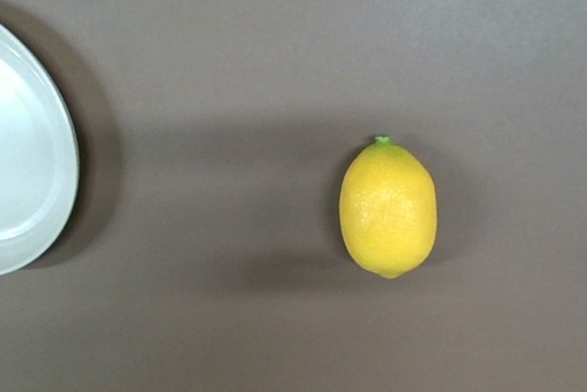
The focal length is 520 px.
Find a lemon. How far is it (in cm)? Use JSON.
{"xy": [388, 197], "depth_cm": 30.9}
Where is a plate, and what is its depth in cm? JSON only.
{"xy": [7, 157], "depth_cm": 37.1}
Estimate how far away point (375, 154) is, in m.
0.322
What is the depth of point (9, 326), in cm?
42.2
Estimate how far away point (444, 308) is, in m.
0.392
